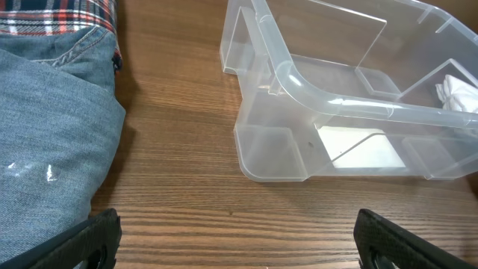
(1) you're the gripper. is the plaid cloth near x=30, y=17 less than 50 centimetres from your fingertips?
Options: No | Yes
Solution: Yes
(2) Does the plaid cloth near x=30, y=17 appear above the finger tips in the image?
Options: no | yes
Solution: yes
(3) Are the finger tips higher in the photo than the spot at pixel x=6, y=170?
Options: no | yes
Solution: no
